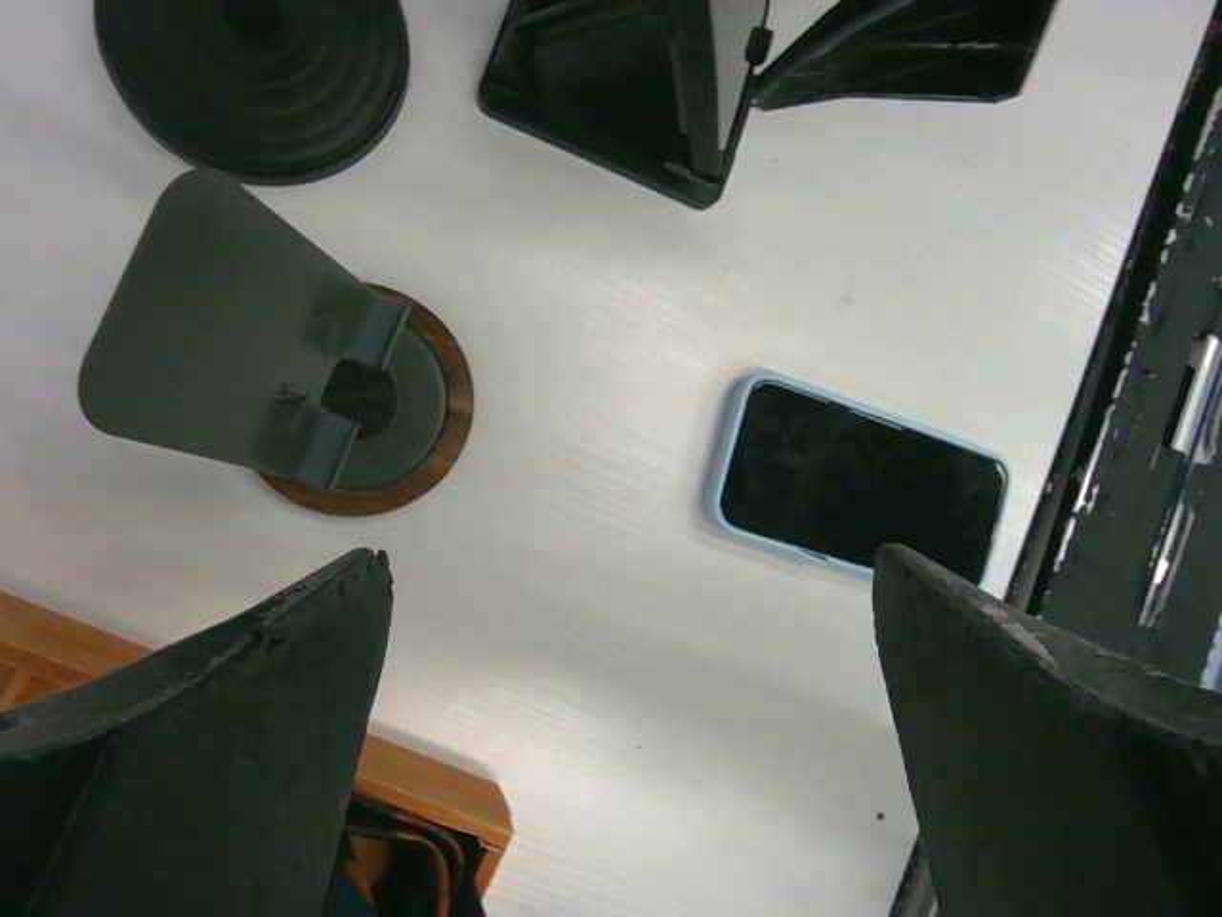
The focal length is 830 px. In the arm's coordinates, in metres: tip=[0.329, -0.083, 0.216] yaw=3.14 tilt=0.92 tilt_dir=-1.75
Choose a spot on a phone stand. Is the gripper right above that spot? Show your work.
Phone stand: pixel (258, 81)
Going straight down, the gripper lands at: (520, 514)
Error right in the image ≈ -0.100 m
Error up in the image ≈ 0.166 m
Image right, in the arm's axes = (cos(yaw), sin(yaw)) = (cos(3.14), sin(3.14)) = (-1.000, 0.002)
Image up, in the arm's axes = (-sin(yaw), cos(yaw)) = (-0.002, -1.000)
Move = error right × image right + error up × image up = -0.100 × (-1.000, 0.002) + 0.166 × (-0.002, -1.000) = (0.100, -0.166) m
Target = tip + move = (0.329, -0.083) + (0.100, -0.166) = (0.429, -0.249) m
Distance to move = √(0.100² + (-0.166)²) = 0.194 m
Lined up (within 0.02 m)? 0.194 ≥ 0.02, so no
